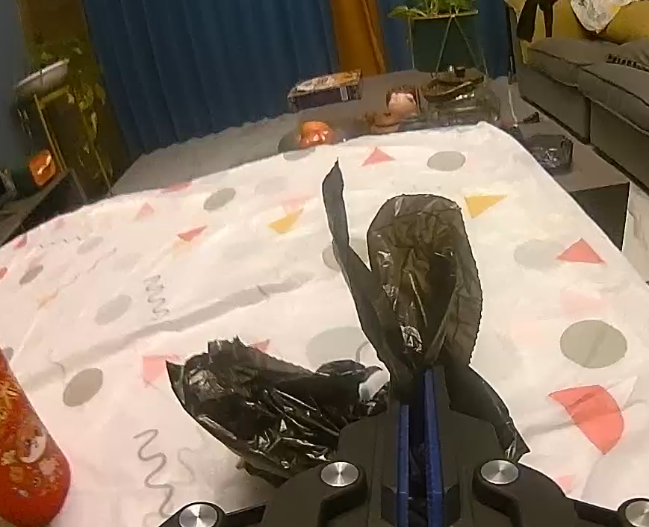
Between the black plastic bag at <418, 299> and the counter at <605, 322>, what's closest to the camera?
The black plastic bag
I want to know how far the black plastic bag at <418, 299> is from the spot at pixel <125, 310>. A rough figure will do.
25 cm
What's nearer the camera in this picture, the spot at pixel <618, 220> or the spot at pixel <119, 155>?
The spot at pixel <618, 220>
